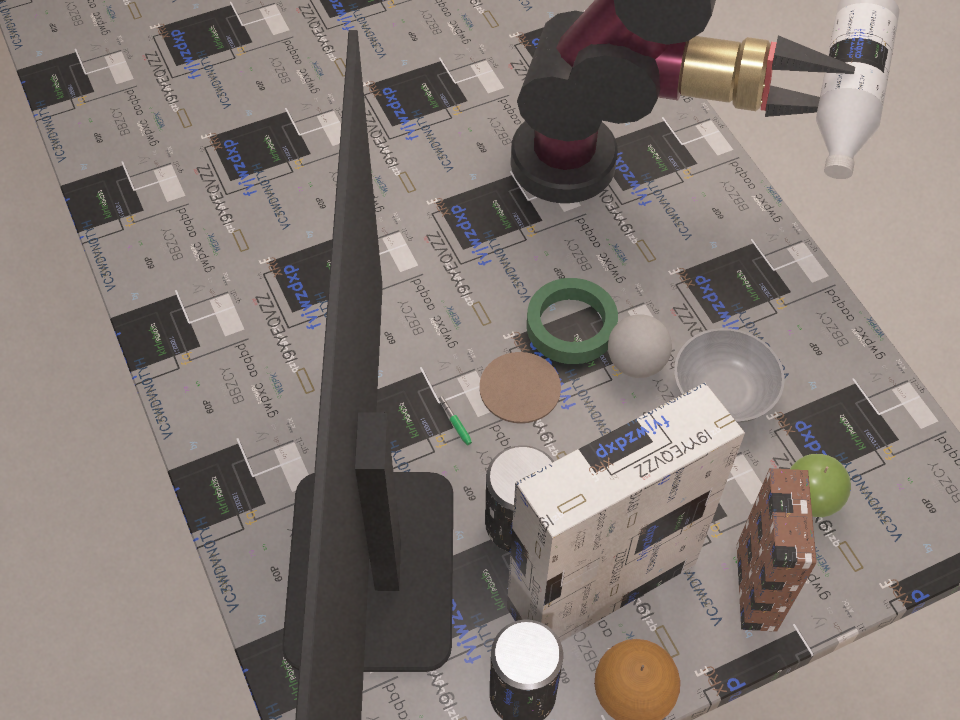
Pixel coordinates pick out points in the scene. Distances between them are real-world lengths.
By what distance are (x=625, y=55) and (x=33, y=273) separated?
1.360 meters

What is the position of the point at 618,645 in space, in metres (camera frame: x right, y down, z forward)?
(0.133, 0.275, 1.225)

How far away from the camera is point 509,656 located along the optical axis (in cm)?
115.4

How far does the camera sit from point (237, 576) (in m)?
1.324

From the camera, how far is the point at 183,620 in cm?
196.4

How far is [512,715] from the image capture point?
1.214 m

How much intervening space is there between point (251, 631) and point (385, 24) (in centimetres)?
88.2

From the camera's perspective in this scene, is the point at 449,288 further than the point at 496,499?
Yes

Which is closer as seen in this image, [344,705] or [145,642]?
[344,705]

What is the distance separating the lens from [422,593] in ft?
4.281

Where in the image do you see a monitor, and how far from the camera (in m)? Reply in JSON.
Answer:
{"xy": [362, 484], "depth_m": 1.102}

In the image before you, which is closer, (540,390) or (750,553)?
(750,553)

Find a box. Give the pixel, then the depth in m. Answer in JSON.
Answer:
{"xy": [775, 549], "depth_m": 1.154}

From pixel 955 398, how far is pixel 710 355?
915 mm

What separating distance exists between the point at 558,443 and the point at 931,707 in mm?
875

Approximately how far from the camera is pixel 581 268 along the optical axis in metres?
1.540

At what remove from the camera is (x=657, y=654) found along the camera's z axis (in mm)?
1210

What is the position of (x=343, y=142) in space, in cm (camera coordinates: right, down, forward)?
(-11.1, -17.7, 103.6)

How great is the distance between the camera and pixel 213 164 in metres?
1.624
